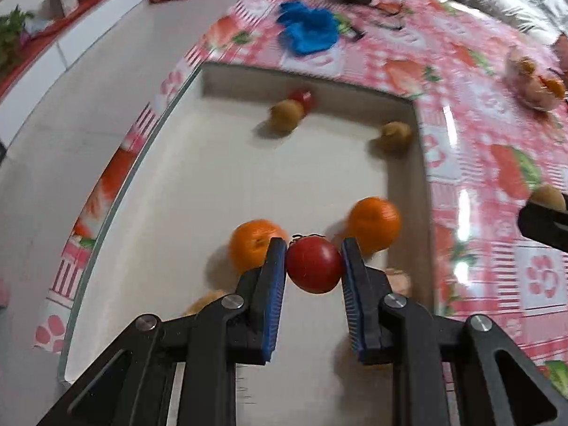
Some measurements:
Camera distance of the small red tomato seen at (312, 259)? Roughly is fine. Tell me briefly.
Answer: Depth: 0.11 m.
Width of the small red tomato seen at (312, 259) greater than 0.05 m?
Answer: nope
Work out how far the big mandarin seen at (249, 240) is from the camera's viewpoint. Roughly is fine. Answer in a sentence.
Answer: It's 0.16 m away.
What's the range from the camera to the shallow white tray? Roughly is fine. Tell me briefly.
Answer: Roughly 0.22 m from the viewpoint.
